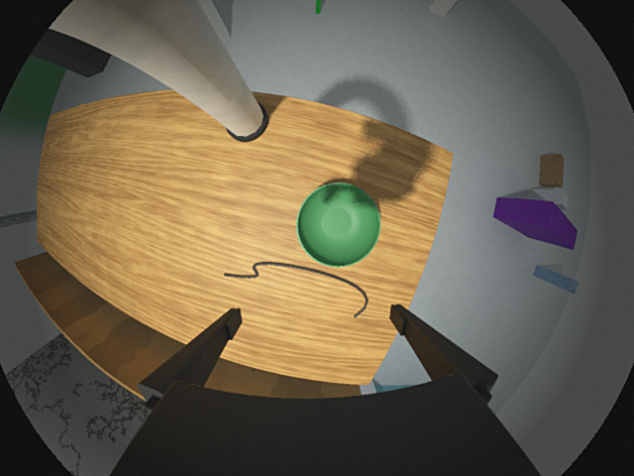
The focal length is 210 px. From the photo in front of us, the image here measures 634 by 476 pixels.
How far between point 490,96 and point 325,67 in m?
1.502

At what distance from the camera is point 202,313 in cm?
45.8

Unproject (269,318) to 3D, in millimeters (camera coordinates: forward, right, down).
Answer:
(463, -110, 189)

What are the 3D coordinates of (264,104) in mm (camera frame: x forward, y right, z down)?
(376, -109, -280)

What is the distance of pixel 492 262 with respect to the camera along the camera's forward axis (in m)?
1.403

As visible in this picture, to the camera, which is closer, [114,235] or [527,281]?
[114,235]

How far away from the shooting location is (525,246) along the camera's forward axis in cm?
139.5

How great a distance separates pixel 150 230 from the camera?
0.416 m

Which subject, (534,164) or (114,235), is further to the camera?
(534,164)

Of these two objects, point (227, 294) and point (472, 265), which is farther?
point (472, 265)

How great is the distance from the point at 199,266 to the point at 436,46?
2196 mm

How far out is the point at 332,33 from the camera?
1.045 m

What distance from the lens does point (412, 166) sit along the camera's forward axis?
16.06 inches

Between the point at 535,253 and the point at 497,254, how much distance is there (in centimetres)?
77.3

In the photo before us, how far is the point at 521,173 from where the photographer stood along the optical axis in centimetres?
126.2

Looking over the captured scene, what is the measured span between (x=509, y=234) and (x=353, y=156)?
193.8cm

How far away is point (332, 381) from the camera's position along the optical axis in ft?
1.664

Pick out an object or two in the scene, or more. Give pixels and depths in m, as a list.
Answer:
- bowl [338, 224]: 0.423 m
